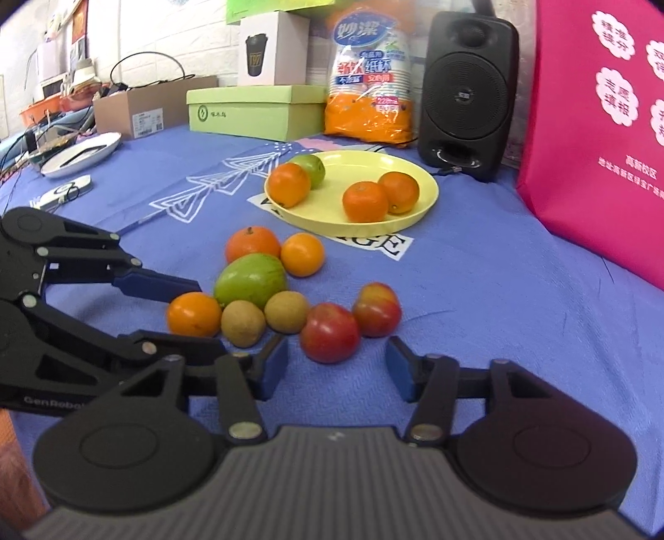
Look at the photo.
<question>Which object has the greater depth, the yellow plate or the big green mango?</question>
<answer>The yellow plate.</answer>
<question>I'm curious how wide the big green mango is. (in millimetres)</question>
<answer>44 mm.</answer>
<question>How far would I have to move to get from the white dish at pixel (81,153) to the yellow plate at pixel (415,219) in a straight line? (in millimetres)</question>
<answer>737 mm.</answer>
